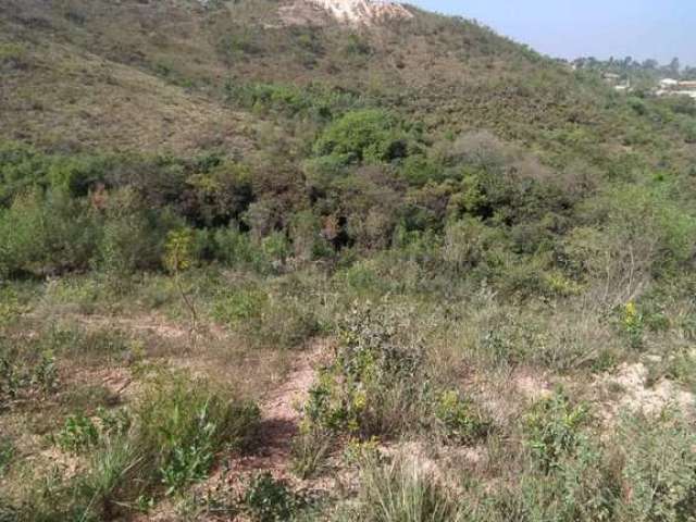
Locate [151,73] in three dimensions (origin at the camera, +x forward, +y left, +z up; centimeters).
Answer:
(3095, 1181, 1128)

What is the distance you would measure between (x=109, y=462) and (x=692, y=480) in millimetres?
2170

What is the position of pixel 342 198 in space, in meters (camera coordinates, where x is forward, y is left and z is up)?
(15.18, 0.18, 1.84)

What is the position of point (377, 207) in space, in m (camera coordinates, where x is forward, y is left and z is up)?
(15.09, -0.88, 1.58)

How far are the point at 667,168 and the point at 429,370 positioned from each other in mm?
35093

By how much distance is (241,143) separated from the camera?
23281mm

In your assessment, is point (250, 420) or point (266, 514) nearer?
point (266, 514)

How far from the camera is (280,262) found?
974cm

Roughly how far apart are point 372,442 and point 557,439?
78cm

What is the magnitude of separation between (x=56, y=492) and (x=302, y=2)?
55.0m

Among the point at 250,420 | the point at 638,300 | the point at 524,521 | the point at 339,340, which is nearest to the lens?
the point at 524,521

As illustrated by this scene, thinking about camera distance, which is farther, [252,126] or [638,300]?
[252,126]

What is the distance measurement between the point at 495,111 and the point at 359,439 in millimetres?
38215

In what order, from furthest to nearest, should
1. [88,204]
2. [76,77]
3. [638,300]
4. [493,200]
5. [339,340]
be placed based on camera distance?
1. [76,77]
2. [493,200]
3. [88,204]
4. [638,300]
5. [339,340]

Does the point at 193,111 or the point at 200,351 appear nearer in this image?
the point at 200,351

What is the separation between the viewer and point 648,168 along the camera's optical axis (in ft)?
99.4

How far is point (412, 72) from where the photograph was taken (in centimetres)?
4331

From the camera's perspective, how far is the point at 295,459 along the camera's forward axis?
7.84ft

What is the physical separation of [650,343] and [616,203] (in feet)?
32.3

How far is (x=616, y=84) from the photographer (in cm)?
7425

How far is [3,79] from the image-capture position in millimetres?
21531

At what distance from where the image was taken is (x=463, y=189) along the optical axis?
760 inches

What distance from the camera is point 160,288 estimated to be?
5.71 metres
